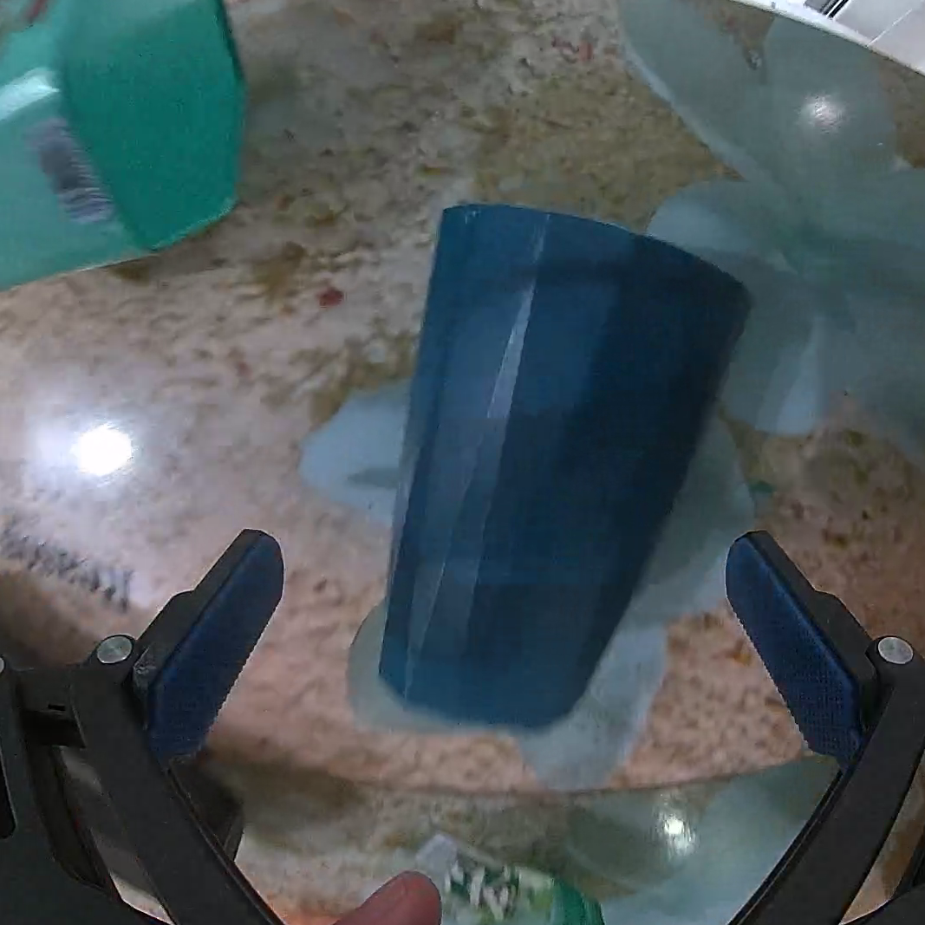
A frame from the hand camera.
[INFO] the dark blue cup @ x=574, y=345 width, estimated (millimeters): 60
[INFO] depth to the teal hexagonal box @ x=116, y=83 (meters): 0.084
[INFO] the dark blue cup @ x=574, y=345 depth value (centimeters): 9.4
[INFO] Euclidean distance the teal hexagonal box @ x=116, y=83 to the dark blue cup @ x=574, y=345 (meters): 0.123
